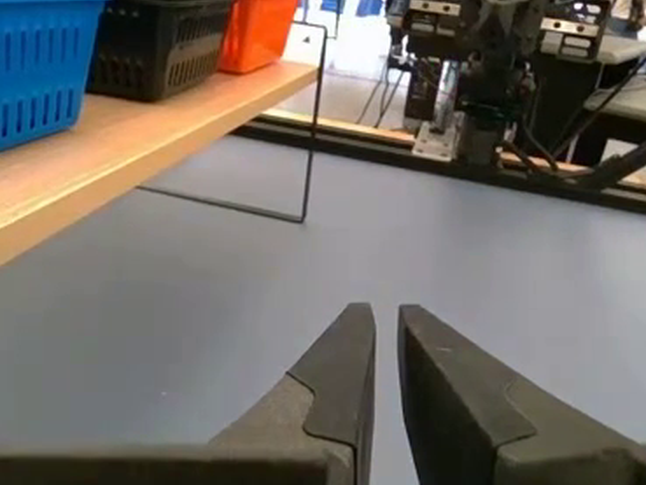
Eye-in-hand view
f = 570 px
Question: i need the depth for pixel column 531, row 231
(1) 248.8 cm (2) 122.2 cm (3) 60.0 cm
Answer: 3

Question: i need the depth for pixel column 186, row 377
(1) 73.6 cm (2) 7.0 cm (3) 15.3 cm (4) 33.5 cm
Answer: 4

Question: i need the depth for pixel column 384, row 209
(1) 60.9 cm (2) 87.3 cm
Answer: 1

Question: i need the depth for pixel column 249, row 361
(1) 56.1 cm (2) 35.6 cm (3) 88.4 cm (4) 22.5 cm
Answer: 2

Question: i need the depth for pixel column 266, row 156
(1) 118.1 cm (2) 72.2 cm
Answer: 2

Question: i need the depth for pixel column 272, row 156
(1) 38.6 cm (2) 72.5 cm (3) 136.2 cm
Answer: 2

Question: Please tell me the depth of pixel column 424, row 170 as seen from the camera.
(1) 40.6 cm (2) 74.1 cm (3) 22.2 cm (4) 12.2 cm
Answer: 2

